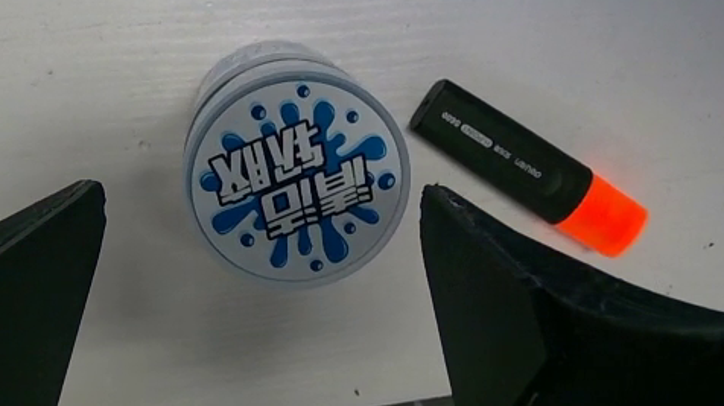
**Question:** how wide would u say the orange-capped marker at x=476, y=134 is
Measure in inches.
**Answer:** 1.0

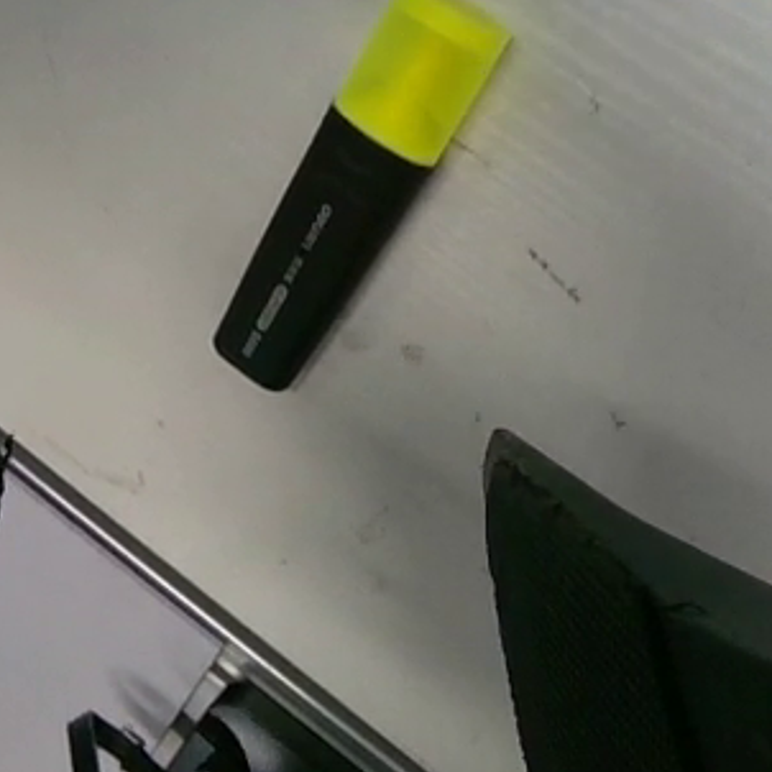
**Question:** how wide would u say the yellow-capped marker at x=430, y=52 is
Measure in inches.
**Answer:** 1.0

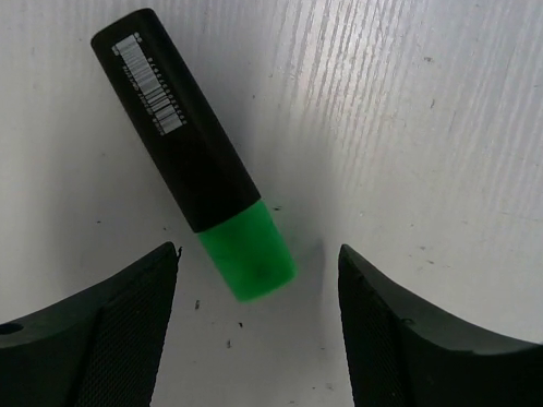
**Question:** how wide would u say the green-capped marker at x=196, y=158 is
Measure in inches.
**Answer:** 1.0

